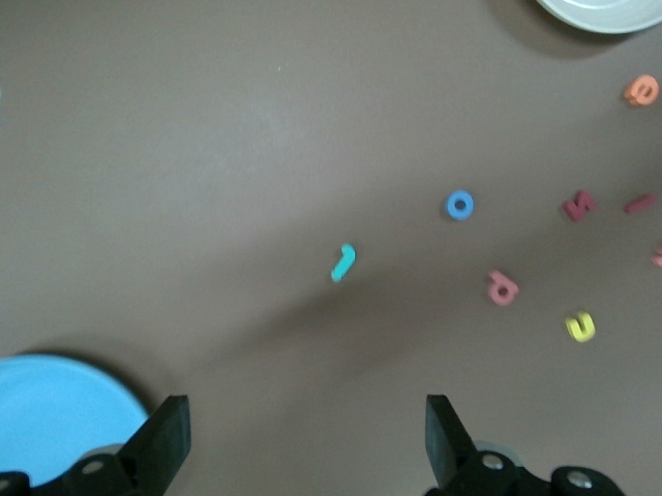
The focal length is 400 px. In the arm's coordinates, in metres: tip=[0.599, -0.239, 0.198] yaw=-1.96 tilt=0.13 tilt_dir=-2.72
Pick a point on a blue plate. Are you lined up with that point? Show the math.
Blue plate: pixel (65, 408)
Where the gripper would land: (300, 280)
Error right in the picture ≈ -0.215 m
Error up in the picture ≈ -0.105 m
Picture right, in the arm's axes = (cos(yaw), sin(yaw)) = (cos(-1.96), sin(-1.96)) = (-0.379, -0.925)
Picture up, in the arm's axes = (-sin(yaw), cos(yaw)) = (0.925, -0.379)
Move = error right × picture right + error up × picture up = -0.215 × (-0.379, -0.925) + (-0.105) × (0.925, -0.379) = (-0.016, 0.239) m
New position = tip + move = (0.599, -0.239) + (-0.016, 0.239) = (0.583, 0.000) m
Length of the move = √((-0.016)² + 0.239²) = 0.240 m
Lined up (within 0.02 m)? 0.240 ≥ 0.02, so no
